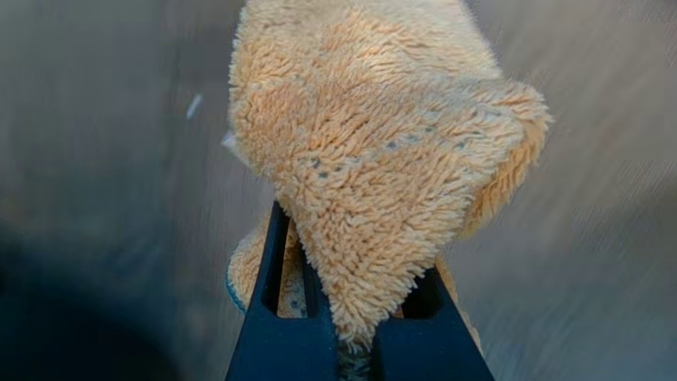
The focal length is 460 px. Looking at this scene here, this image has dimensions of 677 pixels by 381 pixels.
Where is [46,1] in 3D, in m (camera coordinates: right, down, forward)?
(-0.215, -0.139, 0.324)

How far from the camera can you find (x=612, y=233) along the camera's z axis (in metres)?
0.509

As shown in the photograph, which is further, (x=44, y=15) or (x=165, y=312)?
(x=165, y=312)

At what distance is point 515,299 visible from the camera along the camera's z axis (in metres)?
0.544

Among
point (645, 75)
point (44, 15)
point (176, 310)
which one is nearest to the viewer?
point (44, 15)

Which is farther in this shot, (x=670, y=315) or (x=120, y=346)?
(x=670, y=315)

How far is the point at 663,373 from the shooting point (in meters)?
0.668

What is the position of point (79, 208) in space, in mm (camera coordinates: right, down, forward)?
(-247, 17, 422)

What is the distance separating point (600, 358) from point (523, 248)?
0.820ft

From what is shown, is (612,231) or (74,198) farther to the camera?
(612,231)

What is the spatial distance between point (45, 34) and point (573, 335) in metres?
0.646

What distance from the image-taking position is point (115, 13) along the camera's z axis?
1.097ft

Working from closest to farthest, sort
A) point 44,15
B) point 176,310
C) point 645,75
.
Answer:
point 44,15 < point 645,75 < point 176,310

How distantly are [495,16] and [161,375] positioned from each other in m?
0.463

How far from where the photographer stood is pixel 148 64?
35.7cm

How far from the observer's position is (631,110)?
428mm

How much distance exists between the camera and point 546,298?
0.551 meters

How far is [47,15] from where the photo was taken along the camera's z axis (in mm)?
330

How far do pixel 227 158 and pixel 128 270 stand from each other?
175 mm

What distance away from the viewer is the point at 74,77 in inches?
14.03

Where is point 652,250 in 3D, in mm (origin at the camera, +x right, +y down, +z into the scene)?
(335, 64, 531)

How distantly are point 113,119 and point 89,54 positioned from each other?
0.056 metres

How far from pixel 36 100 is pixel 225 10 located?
0.577 ft
